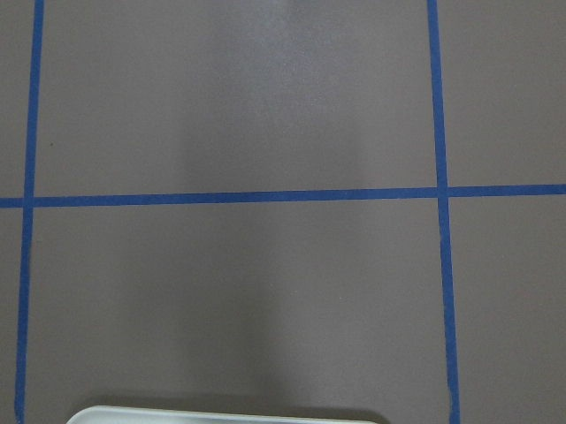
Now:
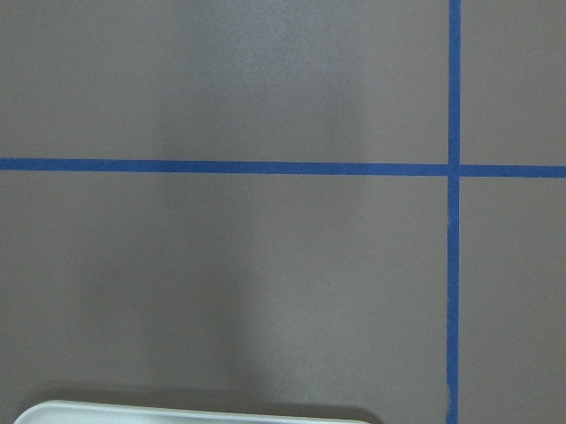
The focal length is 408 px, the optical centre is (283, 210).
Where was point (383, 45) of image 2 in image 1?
[374, 88]
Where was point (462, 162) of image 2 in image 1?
[449, 185]
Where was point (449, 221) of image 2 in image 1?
[441, 237]
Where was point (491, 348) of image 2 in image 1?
[487, 352]
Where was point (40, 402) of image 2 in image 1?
[86, 407]
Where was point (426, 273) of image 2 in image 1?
[423, 285]
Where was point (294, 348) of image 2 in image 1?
[307, 356]
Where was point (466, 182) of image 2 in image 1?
[454, 202]
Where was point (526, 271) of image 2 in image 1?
[515, 280]
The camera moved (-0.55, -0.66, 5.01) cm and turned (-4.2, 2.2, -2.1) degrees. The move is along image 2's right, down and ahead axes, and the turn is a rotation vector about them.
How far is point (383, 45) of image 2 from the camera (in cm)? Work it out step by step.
Match in image 1: (374, 88)
Lens distortion: small
Corrected for the turn = (374, 88) rotated by (4.2, -2.2, 2.1) degrees = (365, 59)
Shift in x = 365 − 383 = -18 px
Pixels from centre = 365 − 283 = 82 px
Depth = (focal length × move right − pixels from centre × move ahead) / shift = (408 × (-0.55) − 82 × 5.01) / (-18) = (-224.4 − 410.82) / (-18) = -635.22 / (-18) = 35.3 cm
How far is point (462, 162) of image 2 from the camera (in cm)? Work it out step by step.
Match in image 1: (449, 185)
Lens distortion: small
Corrected for the turn = (449, 185) rotated by (4.2, -2.2, 2.1) degrees = (433, 161)
Shift in x = 433 − 462 = -29 px
Pixels from centre = 433 − 283 = 150 px
Depth = (focal length × move right − pixels from centre × move ahead) / shift = (408 × (-0.55) − 150 × 5.01) / (-29) = (-224.4 − 751.5) / (-29) = -975.9 / (-29) = 33.7 cm
